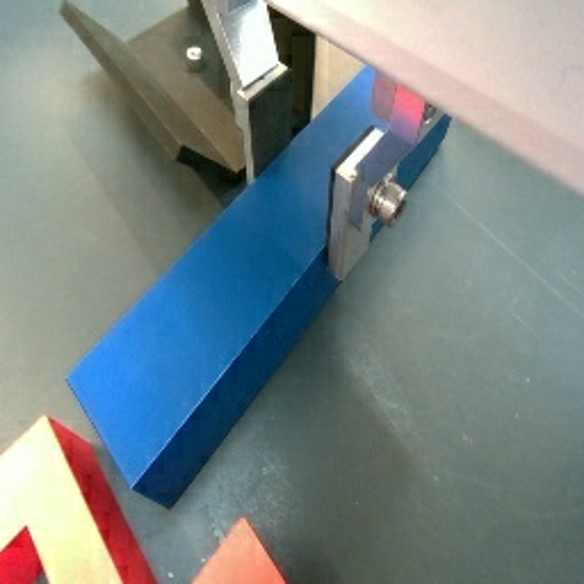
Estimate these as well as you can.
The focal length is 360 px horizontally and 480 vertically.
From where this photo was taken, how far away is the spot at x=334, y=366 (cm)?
Roughly 15.4 centimetres.
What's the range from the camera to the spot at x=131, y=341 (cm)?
It's roughly 11.5 centimetres from the lens.
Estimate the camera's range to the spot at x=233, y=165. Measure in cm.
19.0 centimetres or so.
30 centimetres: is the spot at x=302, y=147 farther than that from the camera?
No.
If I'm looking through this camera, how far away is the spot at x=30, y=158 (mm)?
I'd estimate 202 millimetres.
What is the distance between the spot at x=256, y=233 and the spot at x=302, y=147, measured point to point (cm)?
About 3.8 centimetres apart.
